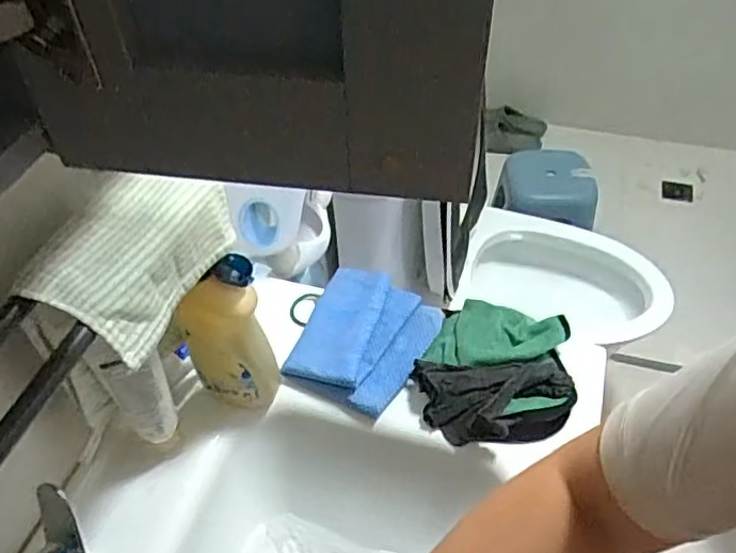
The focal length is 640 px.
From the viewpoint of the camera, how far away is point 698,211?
182.2cm

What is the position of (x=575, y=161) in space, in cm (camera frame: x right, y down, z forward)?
(52.6, -28.5, 166.4)

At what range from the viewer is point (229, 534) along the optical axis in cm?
63.1

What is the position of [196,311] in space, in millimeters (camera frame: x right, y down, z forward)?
(-147, 31, 549)

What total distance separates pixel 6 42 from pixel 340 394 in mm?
421

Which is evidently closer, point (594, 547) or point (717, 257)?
point (594, 547)

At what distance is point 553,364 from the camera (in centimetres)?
64.1

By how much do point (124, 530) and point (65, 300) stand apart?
0.918 feet

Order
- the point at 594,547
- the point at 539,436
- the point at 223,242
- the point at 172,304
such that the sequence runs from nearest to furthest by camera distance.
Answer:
the point at 594,547, the point at 172,304, the point at 223,242, the point at 539,436

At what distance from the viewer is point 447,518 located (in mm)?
618

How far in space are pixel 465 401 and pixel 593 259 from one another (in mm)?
762

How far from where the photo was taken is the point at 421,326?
2.258 ft

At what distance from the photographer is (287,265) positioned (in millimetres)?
899

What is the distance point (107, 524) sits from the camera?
56.1cm

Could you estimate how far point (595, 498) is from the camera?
1.134 feet

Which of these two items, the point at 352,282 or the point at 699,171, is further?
the point at 699,171

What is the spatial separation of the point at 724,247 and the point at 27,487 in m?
1.89

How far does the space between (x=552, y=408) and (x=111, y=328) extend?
0.41 m

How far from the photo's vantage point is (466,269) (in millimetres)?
1356

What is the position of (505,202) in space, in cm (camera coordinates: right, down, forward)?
(32.2, -17.0, 153.3)

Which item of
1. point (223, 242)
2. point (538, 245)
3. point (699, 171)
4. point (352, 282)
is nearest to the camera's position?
point (223, 242)

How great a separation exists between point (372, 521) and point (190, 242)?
1.150 feet

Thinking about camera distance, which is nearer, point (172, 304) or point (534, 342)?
point (172, 304)
